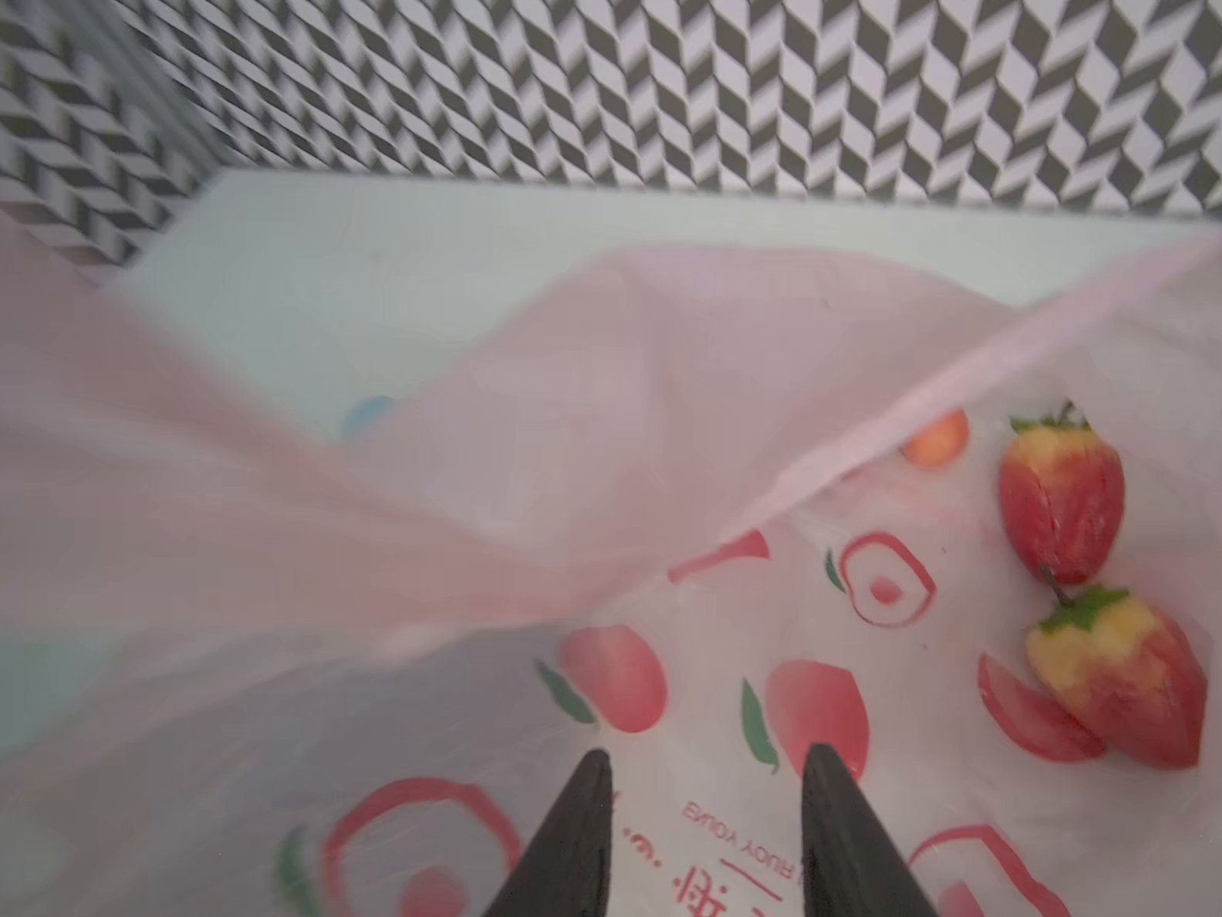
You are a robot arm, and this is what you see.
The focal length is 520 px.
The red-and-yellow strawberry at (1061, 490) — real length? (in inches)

3.0in

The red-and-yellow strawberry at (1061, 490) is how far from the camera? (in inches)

9.2in

